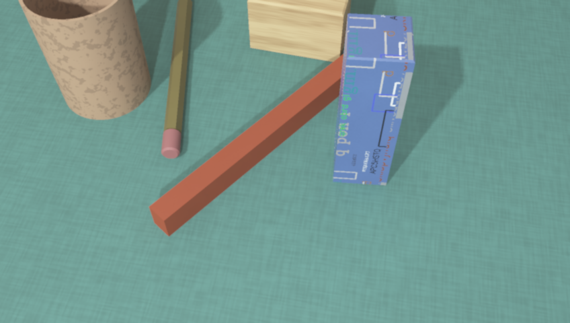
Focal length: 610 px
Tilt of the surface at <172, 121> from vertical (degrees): 89
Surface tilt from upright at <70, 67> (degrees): 1
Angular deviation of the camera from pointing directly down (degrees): 36
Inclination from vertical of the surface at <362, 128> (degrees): 0
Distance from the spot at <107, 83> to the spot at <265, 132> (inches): 4
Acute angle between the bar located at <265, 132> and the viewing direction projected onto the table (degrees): 44
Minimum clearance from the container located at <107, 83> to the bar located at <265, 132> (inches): 3
